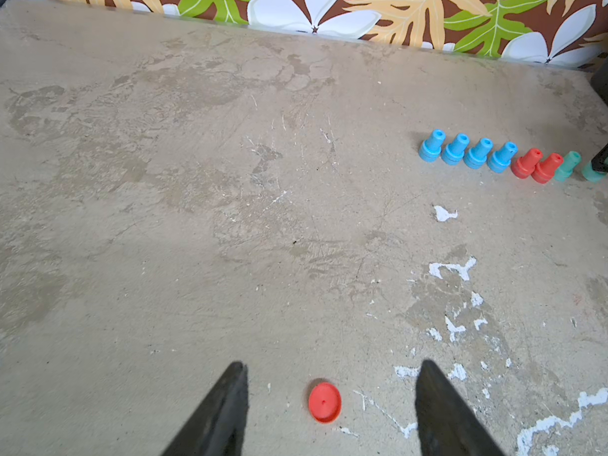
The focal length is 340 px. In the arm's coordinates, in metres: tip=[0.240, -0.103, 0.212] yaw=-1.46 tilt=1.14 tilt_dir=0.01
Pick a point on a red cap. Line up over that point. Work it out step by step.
Red cap: pixel (324, 396)
Going straight down, the gripper lands at: (278, 434)
Error right in the image ~ 0.035 m
Error up in the image ~ 0.024 m
Image right, in the arm's axes = (cos(yaw), sin(yaw)) = (cos(-1.46), sin(-1.46)) = (0.111, -0.994)
Image up, in the arm's axes = (-sin(yaw), cos(yaw)) = (0.994, 0.111)
Move = error right * image right + error up * image up = 0.035 * (0.111, -0.994) + 0.024 * (0.994, 0.111) = (0.028, -0.032) m
Goal = tip + move = (0.240, -0.103) + (0.028, -0.032) = (0.268, -0.135) m
Length of the move = sqrt(0.028**2 + (-0.032)**2) = 0.043 m
Lined up already (within 0.02 m)? 0.043 >= 0.02, so no
